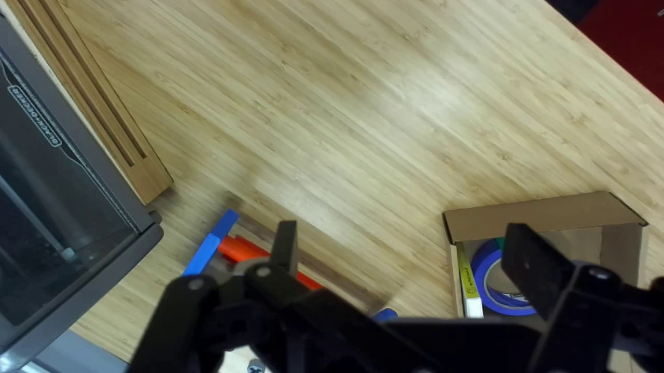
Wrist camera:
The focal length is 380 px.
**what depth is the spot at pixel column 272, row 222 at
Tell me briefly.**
Its depth is about 19.3 inches.

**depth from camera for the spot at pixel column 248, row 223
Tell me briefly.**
19.5 inches, roughly.

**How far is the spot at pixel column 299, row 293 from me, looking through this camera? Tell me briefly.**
About 4.0 inches from the camera.

